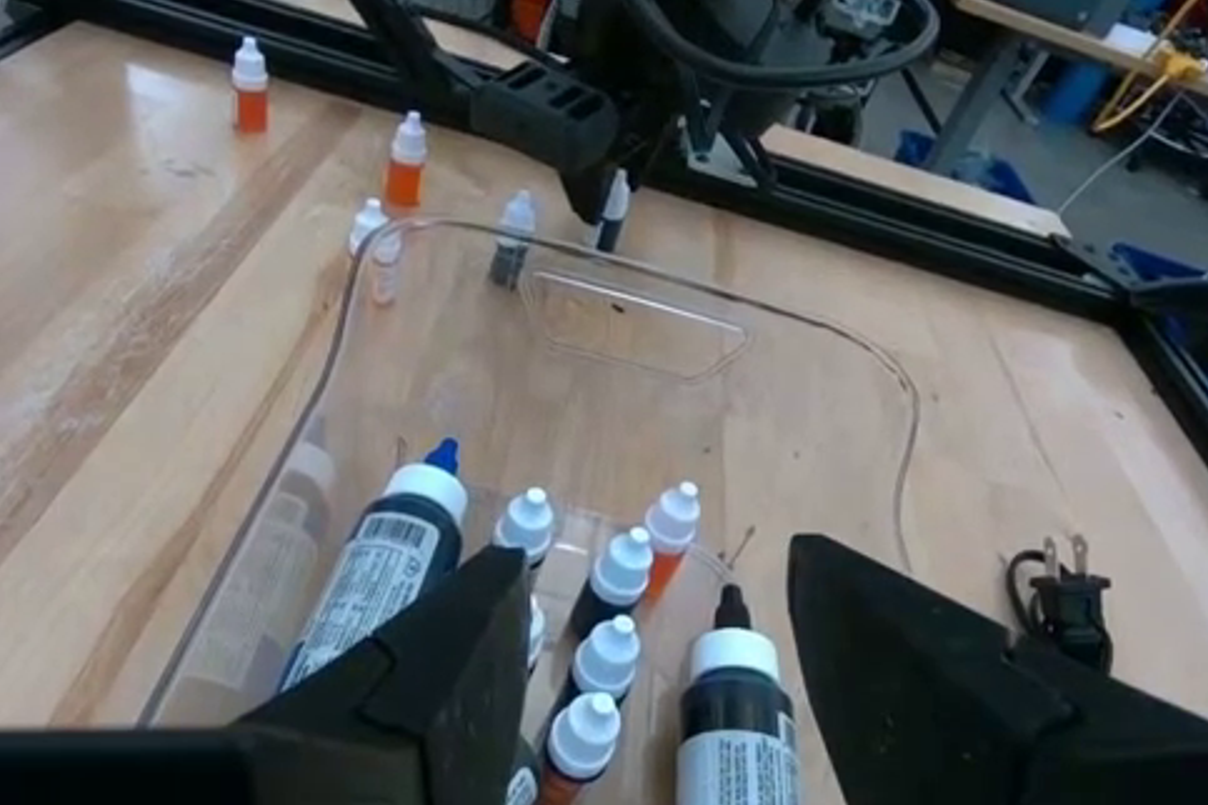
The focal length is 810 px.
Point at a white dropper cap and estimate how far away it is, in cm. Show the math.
Pixel: (583, 738)
Edge pixels: (583, 696), (583, 778)
Size in pixels = 778 - 696 = 82 px
True size ≈ 2.1 cm
Distance from the camera = focal length * true size / size in pixels = 810 * 2.1 / 82 = 20.7 cm
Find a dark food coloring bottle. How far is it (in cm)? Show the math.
Pixel: (739, 796)
Edge pixels: (684, 728), (794, 728)
Size in pixels = 794 - 684 = 110 px
True size ≈ 3.0 cm
Distance from the camera = focal length * true size / size in pixels = 810 * 3.0 / 110 = 22.1 cm
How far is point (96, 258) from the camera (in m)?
0.340
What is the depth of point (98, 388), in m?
0.291
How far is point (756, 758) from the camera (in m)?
0.212
